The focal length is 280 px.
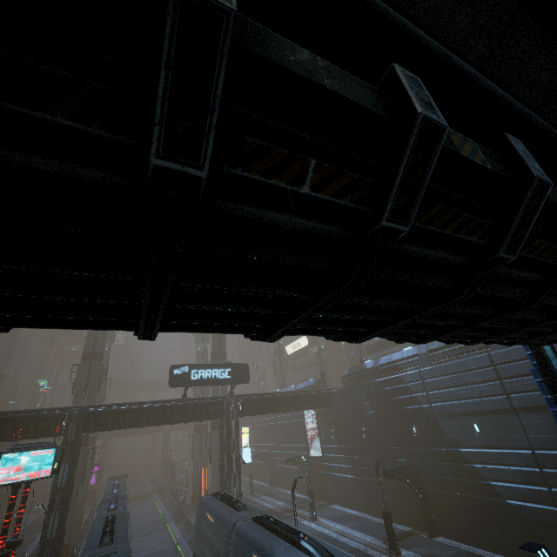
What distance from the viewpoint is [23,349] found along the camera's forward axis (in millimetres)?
73750

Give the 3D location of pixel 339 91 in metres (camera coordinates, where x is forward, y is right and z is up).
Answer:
(1.52, 0.33, 1.02)

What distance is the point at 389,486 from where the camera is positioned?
25.9 m

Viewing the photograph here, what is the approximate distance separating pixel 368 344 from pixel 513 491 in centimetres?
2562

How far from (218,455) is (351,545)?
18469 mm

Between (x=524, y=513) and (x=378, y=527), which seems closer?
(x=524, y=513)

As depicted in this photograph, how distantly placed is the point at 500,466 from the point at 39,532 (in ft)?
172

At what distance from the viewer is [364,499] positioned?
28688mm

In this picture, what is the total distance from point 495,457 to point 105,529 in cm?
2420

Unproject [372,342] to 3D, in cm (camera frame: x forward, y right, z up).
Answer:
(4253, 1429, -977)

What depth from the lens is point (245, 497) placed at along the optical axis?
1593 inches

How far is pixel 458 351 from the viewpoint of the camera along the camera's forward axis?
22.2 m

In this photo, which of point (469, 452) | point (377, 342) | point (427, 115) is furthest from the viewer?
point (377, 342)

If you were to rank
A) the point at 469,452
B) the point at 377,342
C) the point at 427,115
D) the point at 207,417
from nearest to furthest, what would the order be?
the point at 427,115 < the point at 469,452 < the point at 207,417 < the point at 377,342

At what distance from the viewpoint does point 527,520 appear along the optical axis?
1716 centimetres

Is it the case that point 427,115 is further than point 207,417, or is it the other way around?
point 207,417

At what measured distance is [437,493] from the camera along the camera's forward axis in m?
22.0

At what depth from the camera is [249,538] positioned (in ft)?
46.5

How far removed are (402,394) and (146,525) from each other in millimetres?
38236

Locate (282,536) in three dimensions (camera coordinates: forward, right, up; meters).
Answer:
(11.32, 0.16, -10.49)

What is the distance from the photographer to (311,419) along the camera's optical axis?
38094mm

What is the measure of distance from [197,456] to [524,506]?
39.9 m

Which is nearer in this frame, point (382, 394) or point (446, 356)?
point (446, 356)
